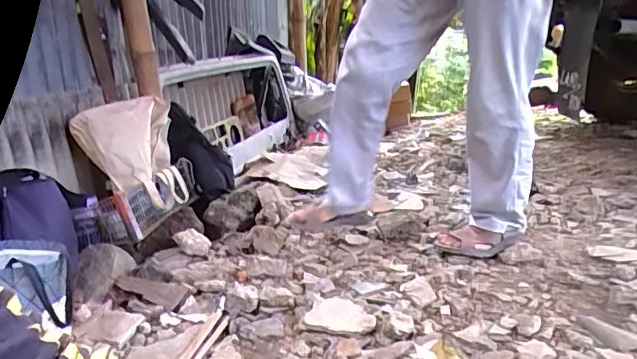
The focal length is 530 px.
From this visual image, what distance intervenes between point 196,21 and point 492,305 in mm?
1570

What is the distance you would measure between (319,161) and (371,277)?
1.102m

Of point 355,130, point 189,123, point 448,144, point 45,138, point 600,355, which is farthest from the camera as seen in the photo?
point 448,144

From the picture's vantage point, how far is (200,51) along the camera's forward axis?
2168 mm

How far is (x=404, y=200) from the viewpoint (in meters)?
1.875

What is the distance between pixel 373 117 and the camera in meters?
1.256

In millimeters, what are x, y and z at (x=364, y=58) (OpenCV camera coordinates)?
(98, -262, 1133)

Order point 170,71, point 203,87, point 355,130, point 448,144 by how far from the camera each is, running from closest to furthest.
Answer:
point 355,130 < point 170,71 < point 203,87 < point 448,144

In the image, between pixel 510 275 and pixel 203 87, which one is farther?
pixel 203 87

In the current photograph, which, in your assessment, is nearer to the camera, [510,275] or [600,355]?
[600,355]

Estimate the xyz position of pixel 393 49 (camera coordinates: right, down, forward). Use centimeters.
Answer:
(16.1, -27.6, 111.9)

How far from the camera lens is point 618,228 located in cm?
155.0

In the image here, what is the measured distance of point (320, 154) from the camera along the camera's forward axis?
2489mm

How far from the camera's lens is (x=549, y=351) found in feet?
3.363

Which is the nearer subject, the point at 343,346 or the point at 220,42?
the point at 343,346

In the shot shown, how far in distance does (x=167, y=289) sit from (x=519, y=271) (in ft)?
2.928

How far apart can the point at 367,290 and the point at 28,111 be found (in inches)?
38.36

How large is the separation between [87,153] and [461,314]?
1.095 metres

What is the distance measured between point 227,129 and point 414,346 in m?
1.503

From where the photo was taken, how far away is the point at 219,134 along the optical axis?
90.46 inches

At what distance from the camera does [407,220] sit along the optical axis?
1568 millimetres

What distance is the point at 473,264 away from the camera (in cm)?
139.6

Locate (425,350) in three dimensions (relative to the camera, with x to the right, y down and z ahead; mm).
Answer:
(217, 346, 1059)
